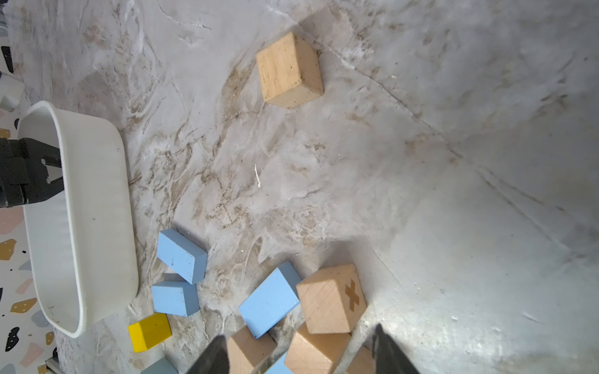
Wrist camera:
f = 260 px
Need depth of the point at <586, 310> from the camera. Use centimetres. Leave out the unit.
11.6
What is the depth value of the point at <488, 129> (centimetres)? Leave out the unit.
13.3
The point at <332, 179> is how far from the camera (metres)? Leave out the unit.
0.181
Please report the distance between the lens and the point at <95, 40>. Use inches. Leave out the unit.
13.8
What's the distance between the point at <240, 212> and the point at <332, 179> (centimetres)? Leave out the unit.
9.3
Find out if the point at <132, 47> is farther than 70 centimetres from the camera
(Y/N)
N
